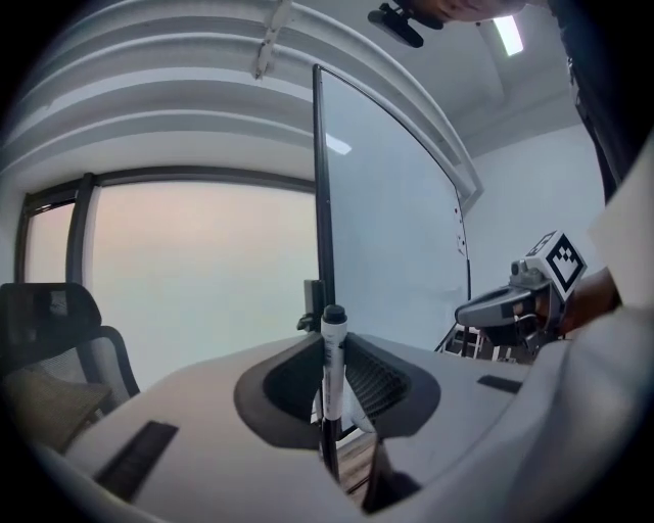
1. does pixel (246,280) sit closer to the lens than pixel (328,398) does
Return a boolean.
false
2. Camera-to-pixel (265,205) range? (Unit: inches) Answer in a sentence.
It's 35.7 inches away.
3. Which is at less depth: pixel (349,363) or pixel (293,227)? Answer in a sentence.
Pixel (349,363) is closer to the camera.
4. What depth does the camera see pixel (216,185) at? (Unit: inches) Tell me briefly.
Maybe 29.4 inches.
